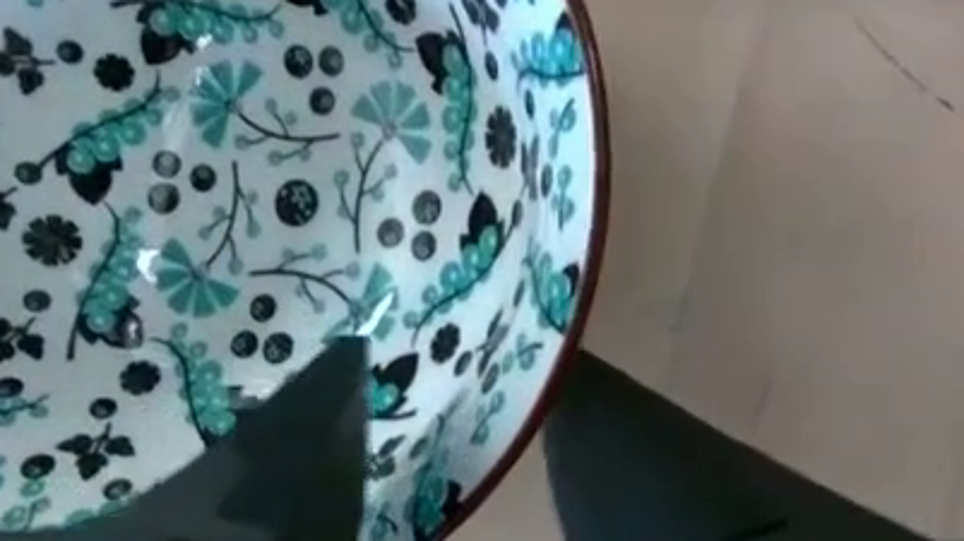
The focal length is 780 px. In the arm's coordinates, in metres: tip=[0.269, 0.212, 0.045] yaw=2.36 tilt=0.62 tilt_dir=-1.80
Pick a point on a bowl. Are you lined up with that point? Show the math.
Bowl: at (224, 143)
Spot straight below the gripper: (478, 381)
Error right in the image ~ -0.048 m
Error up in the image ~ 0.043 m
Image right, in the arm's axes = (cos(yaw), sin(yaw)) = (cos(2.36), sin(2.36)) = (-0.710, 0.704)
Image up, in the arm's axes = (-sin(yaw), cos(yaw)) = (-0.704, -0.710)
Move = error right * image right + error up * image up = -0.048 * (-0.710, 0.704) + 0.043 * (-0.704, -0.710) = (0.004, -0.064) m
New position = tip + move = (0.269, 0.212) + (0.004, -0.064) = (0.273, 0.148) m
Distance to move = sqrt(0.004**2 + (-0.064)**2) = 0.064 m
Lined up (within 0.02 m)? 0.064 >= 0.02, so no
